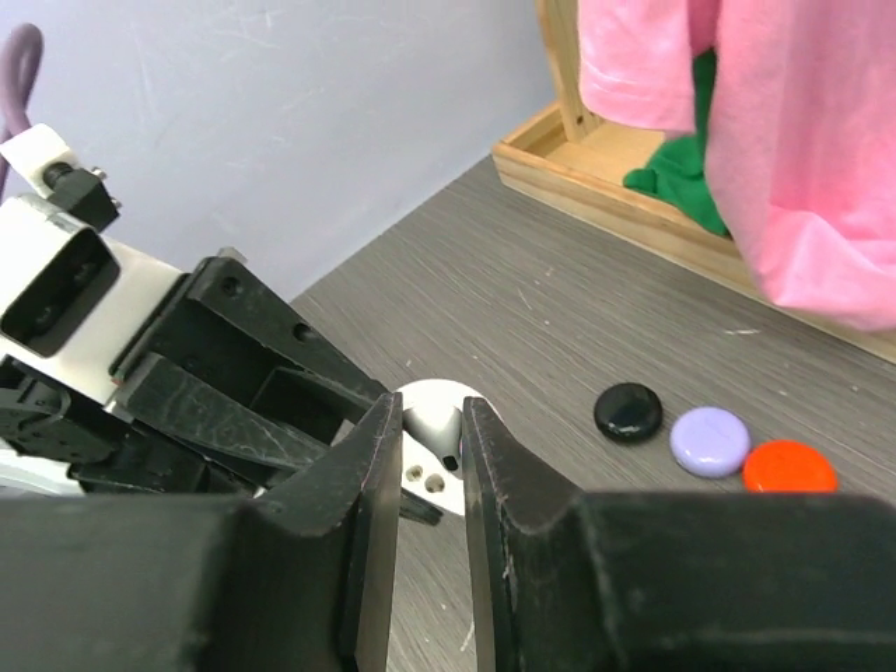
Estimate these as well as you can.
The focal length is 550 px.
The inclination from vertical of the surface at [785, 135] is 0°.
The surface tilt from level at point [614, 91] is 78°.
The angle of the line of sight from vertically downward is 47°.
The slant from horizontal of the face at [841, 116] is 88°.
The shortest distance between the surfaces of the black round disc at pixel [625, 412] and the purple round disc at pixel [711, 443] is 1.3cm.
